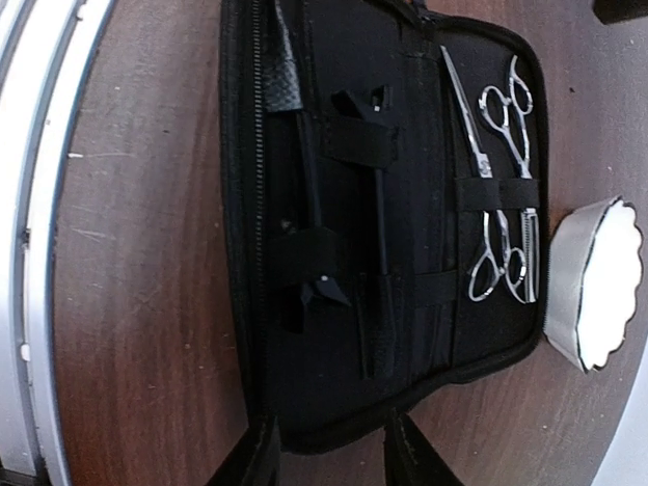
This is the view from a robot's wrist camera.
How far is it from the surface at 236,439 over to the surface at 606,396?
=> approx. 46.9 cm
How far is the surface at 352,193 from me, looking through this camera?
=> approx. 15.3 cm
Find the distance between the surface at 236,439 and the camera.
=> approx. 15.6 cm
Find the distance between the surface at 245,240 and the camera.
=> approx. 13.3 cm
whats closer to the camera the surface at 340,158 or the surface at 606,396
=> the surface at 340,158
